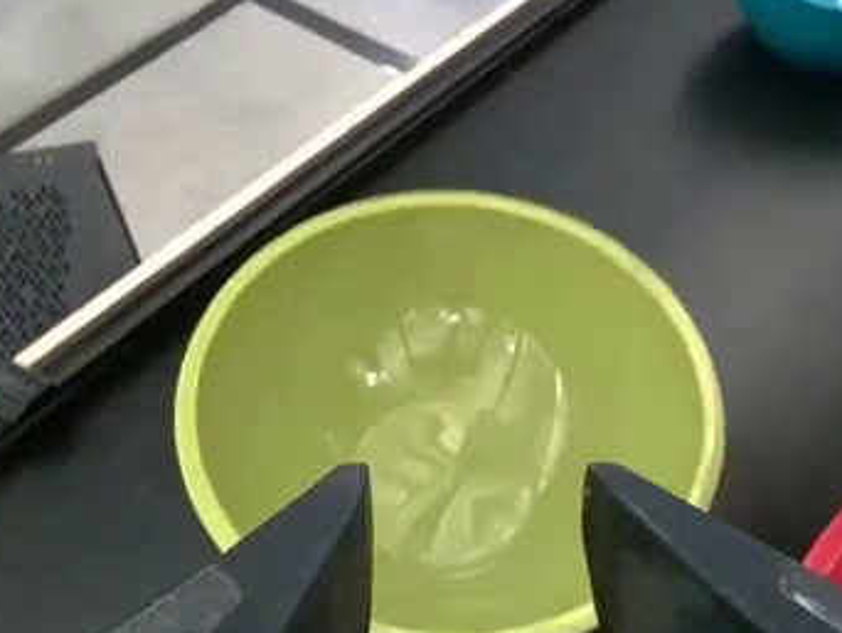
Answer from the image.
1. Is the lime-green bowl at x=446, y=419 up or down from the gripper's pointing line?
down
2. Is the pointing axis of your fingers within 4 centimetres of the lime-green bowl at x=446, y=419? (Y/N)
N
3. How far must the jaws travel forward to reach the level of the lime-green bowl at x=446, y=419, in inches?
9.3 inches
